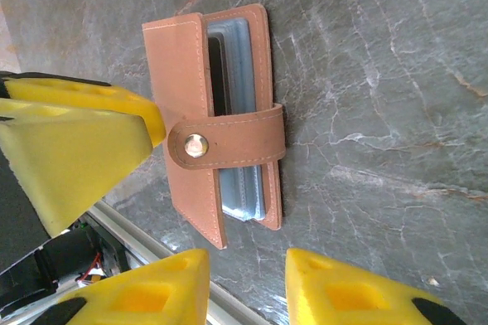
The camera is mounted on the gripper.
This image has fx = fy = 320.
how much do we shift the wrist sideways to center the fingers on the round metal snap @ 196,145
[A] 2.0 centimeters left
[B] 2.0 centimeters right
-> A
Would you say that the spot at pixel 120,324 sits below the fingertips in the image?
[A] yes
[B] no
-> A
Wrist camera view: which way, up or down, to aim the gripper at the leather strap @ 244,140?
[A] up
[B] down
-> A
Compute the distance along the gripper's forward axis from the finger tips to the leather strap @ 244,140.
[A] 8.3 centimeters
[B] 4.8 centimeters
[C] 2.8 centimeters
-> B
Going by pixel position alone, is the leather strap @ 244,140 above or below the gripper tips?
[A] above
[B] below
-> A
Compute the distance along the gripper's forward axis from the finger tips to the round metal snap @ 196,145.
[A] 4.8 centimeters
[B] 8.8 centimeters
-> A
